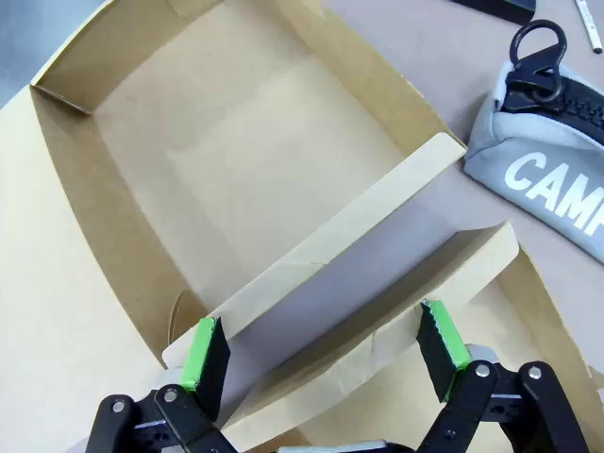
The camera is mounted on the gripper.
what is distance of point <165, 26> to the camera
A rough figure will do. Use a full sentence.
The camera is separated from point <165, 26> by 25 centimeters.
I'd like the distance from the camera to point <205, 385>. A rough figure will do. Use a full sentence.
From where the picture was taken, point <205, 385> is about 10 centimeters away.
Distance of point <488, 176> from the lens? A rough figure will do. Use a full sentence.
The z-distance from the camera to point <488, 176> is 21 centimeters.
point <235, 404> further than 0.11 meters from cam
yes
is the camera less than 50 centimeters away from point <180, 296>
yes
